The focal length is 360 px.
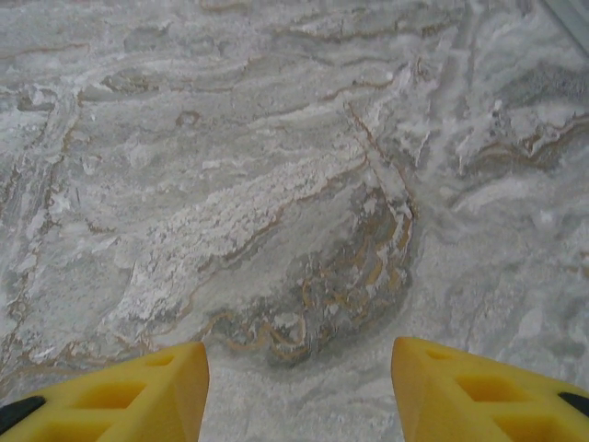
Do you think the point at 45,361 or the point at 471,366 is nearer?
the point at 471,366

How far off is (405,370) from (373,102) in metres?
0.165

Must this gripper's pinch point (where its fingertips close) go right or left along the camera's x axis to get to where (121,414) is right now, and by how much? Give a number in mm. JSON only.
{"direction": "left", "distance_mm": 30}

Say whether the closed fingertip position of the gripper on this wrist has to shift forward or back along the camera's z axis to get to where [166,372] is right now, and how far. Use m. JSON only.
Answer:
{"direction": "back", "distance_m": 0.019}

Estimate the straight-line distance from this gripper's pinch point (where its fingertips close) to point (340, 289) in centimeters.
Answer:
8.4

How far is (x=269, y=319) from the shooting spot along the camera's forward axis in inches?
6.78

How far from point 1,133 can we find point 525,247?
309mm

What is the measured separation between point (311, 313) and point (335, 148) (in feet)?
0.298

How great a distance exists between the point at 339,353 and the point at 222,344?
0.055 meters

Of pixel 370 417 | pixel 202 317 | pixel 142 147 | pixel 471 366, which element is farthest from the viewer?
pixel 142 147

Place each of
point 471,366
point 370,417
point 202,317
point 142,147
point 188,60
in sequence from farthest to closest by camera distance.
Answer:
point 188,60 > point 142,147 > point 202,317 > point 370,417 > point 471,366

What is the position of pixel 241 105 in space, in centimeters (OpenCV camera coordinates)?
(-3.3, -7.0, 21.7)

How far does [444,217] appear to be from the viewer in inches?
7.20

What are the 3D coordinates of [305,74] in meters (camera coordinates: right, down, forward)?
(0.006, -0.091, 0.221)

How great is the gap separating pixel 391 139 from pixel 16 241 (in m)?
0.216

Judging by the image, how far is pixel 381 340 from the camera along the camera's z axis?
0.165 meters

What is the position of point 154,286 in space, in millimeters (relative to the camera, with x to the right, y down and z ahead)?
(-72, 33, 182)

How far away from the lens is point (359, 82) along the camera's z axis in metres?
0.216

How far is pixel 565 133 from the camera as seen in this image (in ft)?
0.635

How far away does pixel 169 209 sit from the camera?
0.197m

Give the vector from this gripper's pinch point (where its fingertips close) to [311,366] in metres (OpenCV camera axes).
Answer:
(0.006, 0.031, 0.070)

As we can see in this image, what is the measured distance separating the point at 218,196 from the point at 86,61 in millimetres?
143

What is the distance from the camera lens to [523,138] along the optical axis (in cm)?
19.5

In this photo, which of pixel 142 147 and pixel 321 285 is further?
pixel 142 147

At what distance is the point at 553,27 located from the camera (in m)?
0.219

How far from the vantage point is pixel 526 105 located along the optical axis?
7.93 inches

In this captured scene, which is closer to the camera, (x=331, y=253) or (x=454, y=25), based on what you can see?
(x=331, y=253)
